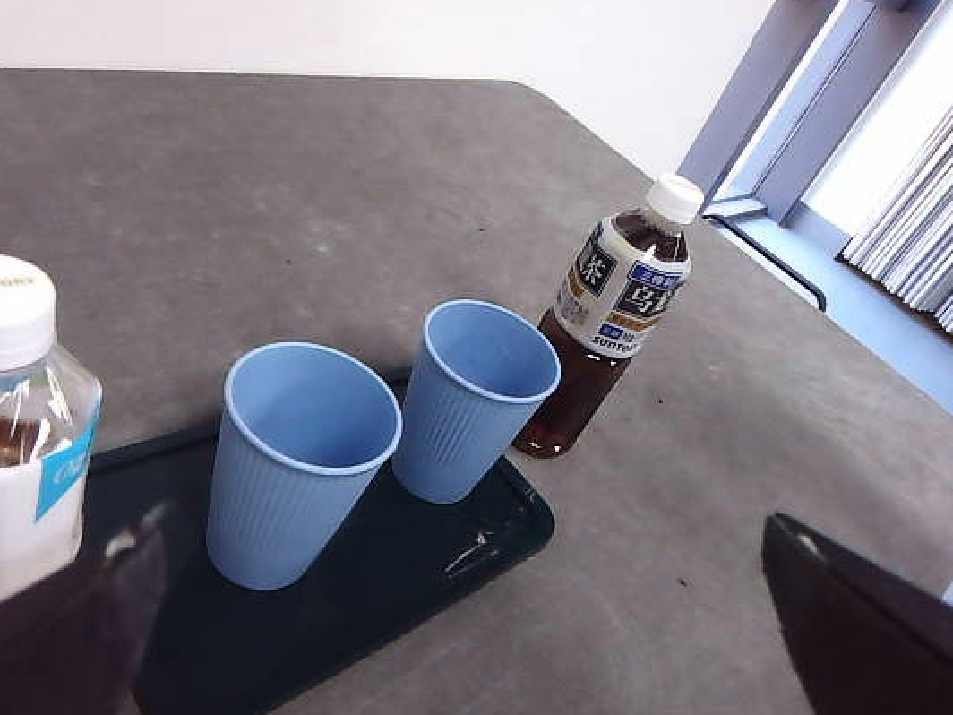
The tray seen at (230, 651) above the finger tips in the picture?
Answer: No.
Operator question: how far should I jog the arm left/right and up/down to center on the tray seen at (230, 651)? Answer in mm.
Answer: That's 112mm left and 200mm down.
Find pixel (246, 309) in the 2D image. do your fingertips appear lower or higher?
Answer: The fingertips are lower in the 2D image.
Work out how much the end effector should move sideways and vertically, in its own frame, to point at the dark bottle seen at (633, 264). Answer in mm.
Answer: It's 96mm right and 49mm down in the gripper's frame.
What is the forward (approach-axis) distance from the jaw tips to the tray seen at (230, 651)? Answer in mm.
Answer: Roughly 207mm.
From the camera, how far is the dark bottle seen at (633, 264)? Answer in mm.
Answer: Roughly 470mm.
